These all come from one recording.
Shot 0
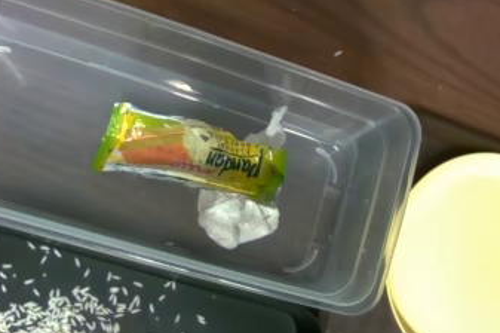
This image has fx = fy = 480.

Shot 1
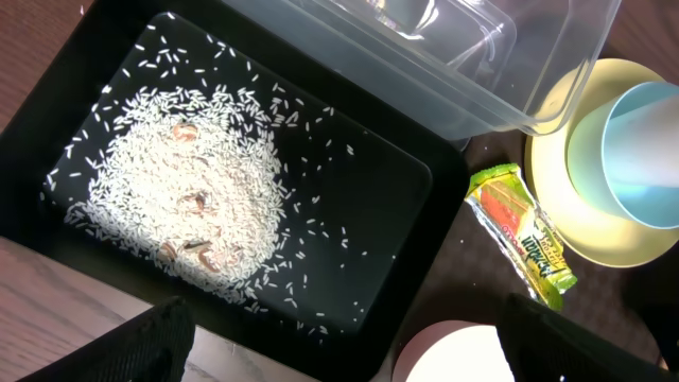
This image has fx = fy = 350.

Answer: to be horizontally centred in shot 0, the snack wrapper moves right.
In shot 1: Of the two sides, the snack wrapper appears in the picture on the right.
